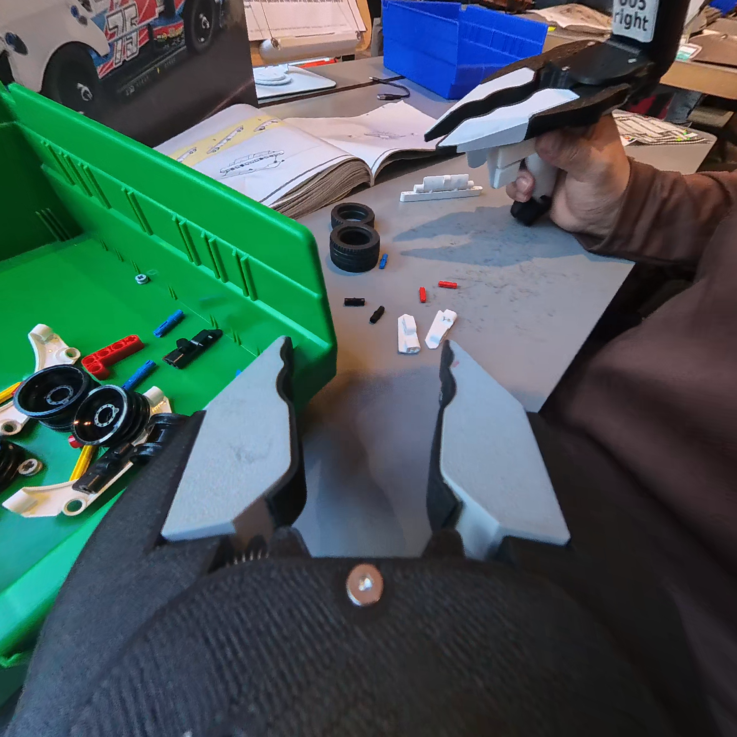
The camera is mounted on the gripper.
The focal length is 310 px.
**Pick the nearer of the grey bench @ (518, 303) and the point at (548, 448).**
the point at (548, 448)

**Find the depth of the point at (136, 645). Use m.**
0.043 m

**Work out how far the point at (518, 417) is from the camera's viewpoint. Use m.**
0.088 m

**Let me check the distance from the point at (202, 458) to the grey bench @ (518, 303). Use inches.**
10.3 in

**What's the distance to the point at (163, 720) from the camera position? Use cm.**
3.8 cm

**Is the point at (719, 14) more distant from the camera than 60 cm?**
yes

